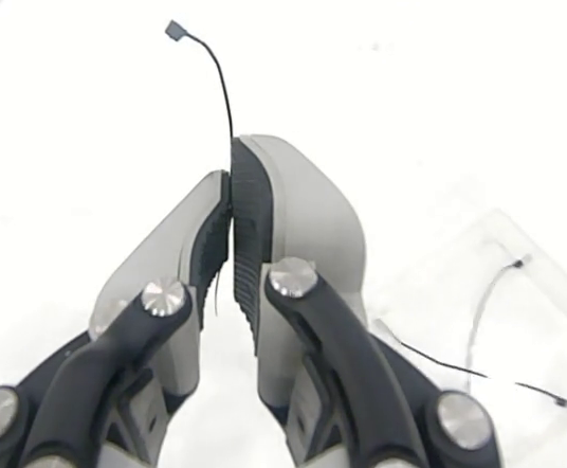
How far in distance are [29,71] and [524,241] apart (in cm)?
50.6

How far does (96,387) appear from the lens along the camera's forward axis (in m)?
0.071

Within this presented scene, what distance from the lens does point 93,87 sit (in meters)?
0.446

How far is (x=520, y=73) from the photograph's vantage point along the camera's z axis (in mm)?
317

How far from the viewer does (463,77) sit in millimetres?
329

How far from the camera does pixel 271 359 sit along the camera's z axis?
0.093 metres

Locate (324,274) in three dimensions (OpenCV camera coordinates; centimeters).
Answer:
(0.7, 0.7, 9.9)

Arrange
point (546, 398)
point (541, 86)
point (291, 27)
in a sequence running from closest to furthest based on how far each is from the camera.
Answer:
point (546, 398) → point (541, 86) → point (291, 27)

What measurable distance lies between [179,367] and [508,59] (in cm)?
32.2

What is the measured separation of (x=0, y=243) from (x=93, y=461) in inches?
17.14

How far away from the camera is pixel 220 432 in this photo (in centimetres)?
32.0

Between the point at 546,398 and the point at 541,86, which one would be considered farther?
the point at 541,86

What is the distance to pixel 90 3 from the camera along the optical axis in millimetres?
487

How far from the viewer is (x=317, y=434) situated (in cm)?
8.4

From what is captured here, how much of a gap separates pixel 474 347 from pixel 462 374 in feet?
0.052

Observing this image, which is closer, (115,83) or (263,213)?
(263,213)

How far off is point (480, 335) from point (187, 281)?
0.238 m

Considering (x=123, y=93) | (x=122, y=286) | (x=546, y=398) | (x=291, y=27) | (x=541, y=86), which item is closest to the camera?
(x=122, y=286)

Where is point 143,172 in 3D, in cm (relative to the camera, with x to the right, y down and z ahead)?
(-12.4, -5.6, 39.6)

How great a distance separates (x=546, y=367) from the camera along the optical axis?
0.276m

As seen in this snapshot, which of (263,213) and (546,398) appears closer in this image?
(263,213)

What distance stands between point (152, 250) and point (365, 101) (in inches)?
11.21

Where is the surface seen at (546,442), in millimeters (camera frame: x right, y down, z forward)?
(126, 98, 269)
